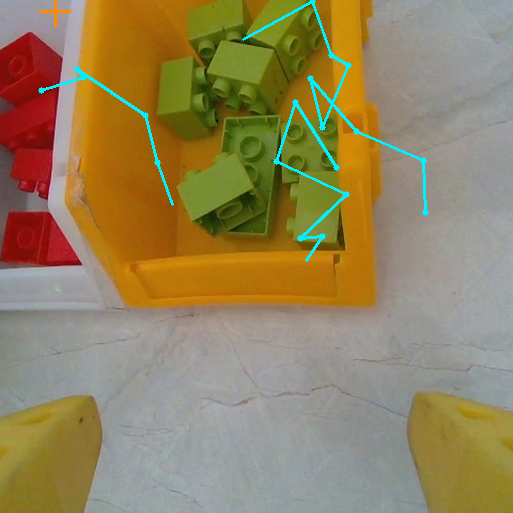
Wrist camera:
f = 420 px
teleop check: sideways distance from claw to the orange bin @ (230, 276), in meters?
0.009 m left
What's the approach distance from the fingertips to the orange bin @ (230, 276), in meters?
about 0.093 m
